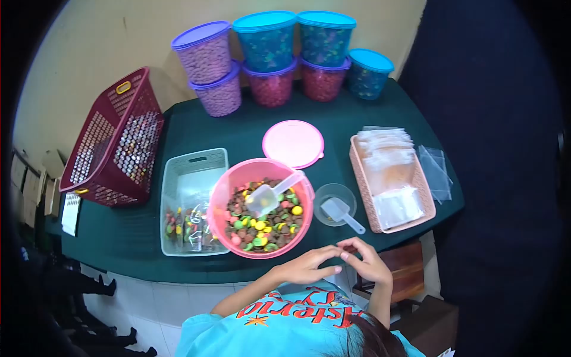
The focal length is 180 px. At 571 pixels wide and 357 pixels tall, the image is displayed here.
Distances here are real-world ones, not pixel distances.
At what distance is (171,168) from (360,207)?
0.627m

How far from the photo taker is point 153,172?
0.582 m

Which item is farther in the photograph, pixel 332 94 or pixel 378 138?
pixel 332 94

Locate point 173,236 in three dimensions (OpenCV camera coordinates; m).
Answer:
(-0.351, 0.191, 0.444)

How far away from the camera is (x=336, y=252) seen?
1.019 feet

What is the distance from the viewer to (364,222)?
0.484m

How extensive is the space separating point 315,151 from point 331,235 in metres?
0.270

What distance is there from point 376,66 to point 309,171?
0.532 metres

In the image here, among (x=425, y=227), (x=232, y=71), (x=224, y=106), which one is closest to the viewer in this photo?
(x=425, y=227)

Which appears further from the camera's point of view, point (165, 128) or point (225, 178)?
point (165, 128)

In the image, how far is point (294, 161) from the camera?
0.578 meters

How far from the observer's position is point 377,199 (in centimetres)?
47.2

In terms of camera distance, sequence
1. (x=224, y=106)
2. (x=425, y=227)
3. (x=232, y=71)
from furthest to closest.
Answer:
(x=224, y=106), (x=232, y=71), (x=425, y=227)

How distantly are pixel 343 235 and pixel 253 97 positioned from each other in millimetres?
613

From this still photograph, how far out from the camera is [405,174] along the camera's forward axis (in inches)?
20.74

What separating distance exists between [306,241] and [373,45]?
0.857m

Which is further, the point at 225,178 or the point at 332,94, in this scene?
the point at 332,94

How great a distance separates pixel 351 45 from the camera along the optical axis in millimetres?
646

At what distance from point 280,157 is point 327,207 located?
21.1 cm

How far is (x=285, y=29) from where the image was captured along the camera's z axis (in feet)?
1.412

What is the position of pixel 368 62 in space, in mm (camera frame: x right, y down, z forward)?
(324, -457, 606)

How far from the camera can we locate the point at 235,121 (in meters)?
0.727

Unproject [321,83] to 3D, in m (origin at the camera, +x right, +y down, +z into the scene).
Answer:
(0.122, -0.348, 0.644)
